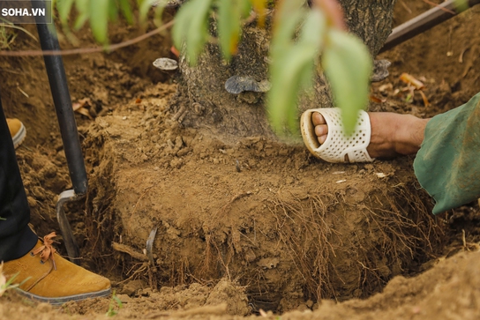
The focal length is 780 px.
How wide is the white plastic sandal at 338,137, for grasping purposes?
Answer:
0.11 m
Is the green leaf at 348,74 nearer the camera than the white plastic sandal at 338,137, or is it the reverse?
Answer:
the green leaf
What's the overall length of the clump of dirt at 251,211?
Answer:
0.72 m
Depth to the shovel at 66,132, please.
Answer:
1.52 m
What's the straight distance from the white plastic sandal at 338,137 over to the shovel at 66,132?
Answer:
0.54 m
